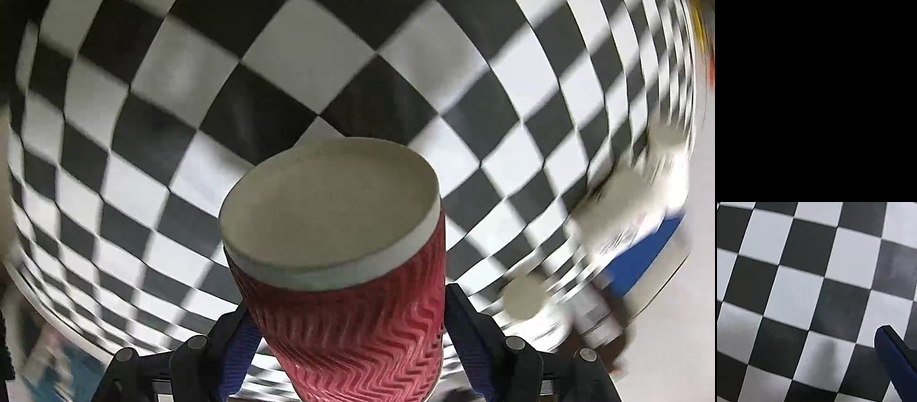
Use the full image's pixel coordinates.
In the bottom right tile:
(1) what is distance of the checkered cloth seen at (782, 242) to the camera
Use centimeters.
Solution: 17.0 cm.
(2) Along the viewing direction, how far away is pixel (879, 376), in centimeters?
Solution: 16.2 cm.
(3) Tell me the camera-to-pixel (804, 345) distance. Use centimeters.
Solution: 16.6 cm.
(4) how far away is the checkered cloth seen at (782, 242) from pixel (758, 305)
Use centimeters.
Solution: 5.4 cm.
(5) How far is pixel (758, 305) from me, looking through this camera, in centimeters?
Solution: 16.9 cm.
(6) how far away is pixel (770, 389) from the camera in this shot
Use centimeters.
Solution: 16.6 cm.
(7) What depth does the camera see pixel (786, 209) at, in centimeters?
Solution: 17.1 cm.
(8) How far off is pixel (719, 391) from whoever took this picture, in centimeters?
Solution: 16.7 cm.
